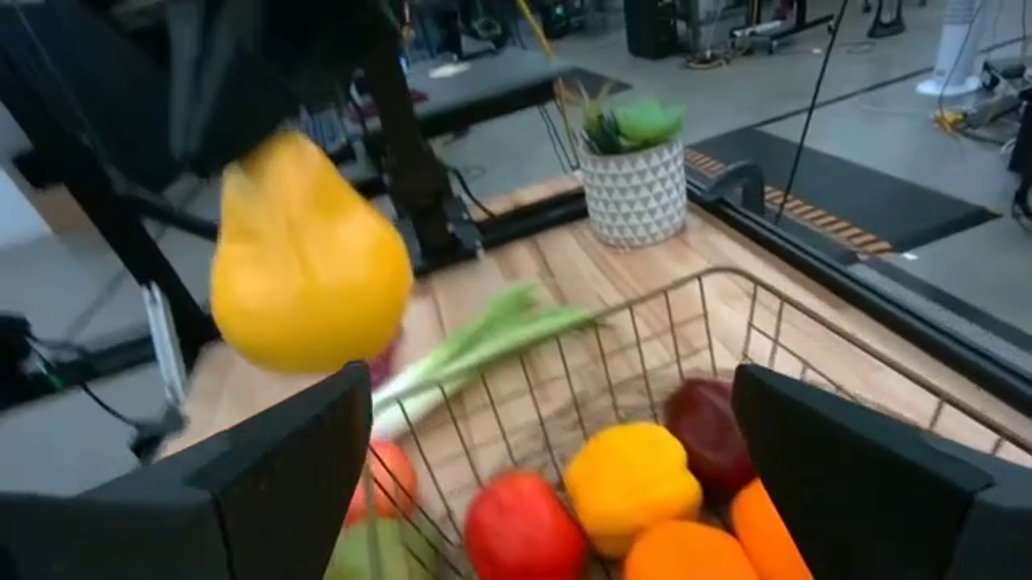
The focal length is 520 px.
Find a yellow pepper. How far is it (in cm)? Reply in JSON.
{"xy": [636, 474], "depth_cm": 32.1}
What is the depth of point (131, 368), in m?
0.718
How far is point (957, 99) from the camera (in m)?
2.638
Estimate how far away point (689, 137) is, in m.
3.042
